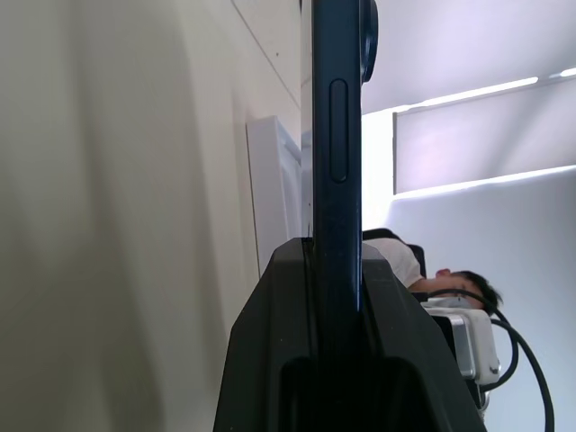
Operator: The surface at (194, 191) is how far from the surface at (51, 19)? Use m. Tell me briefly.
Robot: A string stretched from the surface at (51, 19) to the surface at (194, 191) would measure 0.087 m.
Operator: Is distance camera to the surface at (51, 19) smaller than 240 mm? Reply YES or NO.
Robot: YES
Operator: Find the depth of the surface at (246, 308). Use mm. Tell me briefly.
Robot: The depth of the surface at (246, 308) is 71 mm.
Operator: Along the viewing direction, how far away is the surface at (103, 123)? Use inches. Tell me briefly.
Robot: The z-distance from the camera to the surface at (103, 123) is 4.8 in.
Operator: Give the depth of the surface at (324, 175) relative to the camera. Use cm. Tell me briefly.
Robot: Relative to the camera, the surface at (324, 175) sits at a depth of 6.7 cm.
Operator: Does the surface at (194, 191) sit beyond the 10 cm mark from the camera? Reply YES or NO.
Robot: YES
